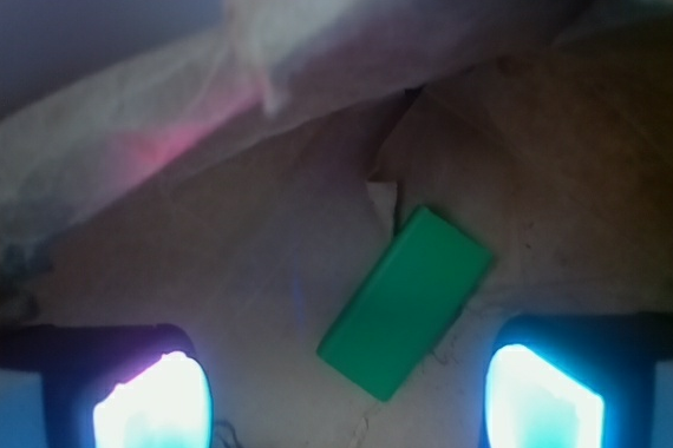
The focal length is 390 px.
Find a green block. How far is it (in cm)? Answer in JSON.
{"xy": [430, 269], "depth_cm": 12.6}
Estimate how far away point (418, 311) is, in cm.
12.5
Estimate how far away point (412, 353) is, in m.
0.124
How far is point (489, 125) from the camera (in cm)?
14.2
